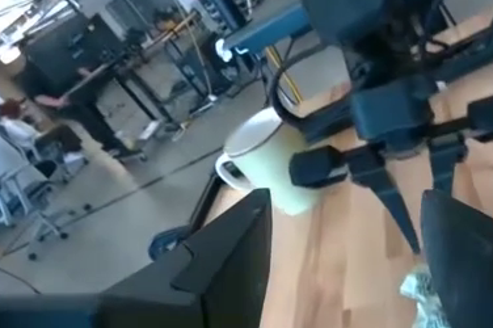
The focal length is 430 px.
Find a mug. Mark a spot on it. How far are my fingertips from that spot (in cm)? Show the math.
Where the fingertips would meet: at (348, 208), depth ≈ 11.0 cm
Mug: at (262, 143), depth ≈ 49.3 cm
Ahead = object depth - fingertip depth = 49.3 - 11.0 = 38.3 cm
Right of the fingertips ≈ -6.4 cm
Down from the fingertips ≈ -0.8 cm
Straight-line distance = √(ahead² + right² + down²) = √(38.3² + (-6.4)² + (-0.8)²) = 38.8 cm
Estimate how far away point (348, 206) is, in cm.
50.1
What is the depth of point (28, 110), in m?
3.870
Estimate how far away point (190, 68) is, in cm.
423.4
